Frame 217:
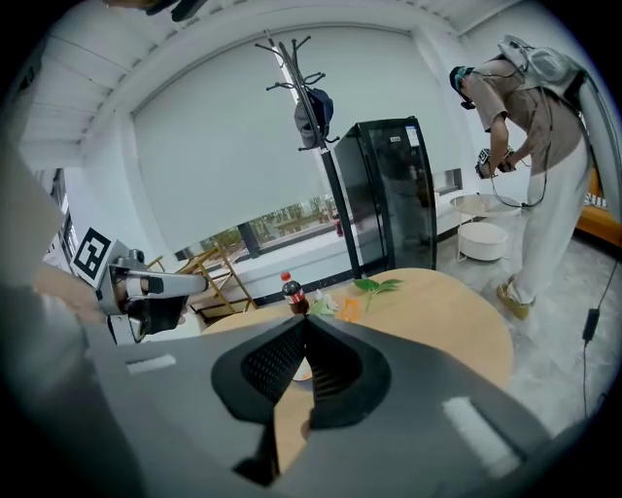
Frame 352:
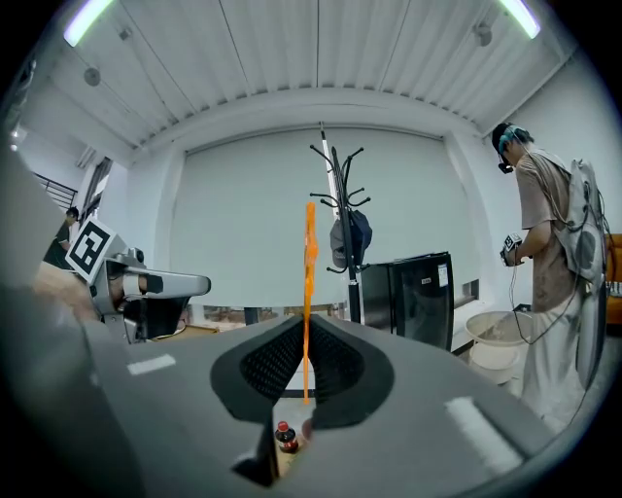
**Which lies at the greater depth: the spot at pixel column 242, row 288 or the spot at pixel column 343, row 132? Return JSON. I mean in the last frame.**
{"result": "spot at pixel column 343, row 132"}

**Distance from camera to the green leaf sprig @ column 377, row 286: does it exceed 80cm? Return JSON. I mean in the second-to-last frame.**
{"result": false}

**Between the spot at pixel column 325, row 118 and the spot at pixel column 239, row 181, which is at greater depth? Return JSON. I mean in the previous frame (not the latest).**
{"result": "spot at pixel column 239, row 181"}

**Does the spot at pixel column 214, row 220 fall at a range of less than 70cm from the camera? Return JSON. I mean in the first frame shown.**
{"result": false}

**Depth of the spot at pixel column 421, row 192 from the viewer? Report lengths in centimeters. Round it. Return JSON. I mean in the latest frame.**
{"result_cm": 121}

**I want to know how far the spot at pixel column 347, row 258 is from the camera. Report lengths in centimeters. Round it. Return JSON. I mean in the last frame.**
{"result_cm": 68}

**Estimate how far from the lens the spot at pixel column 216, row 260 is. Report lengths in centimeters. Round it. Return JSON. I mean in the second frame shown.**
{"result_cm": 115}

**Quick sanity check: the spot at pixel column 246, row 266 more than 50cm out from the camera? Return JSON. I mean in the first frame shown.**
{"result": true}

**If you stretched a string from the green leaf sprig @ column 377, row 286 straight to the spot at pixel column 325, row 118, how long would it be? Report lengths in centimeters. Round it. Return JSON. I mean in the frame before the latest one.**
{"result_cm": 73}

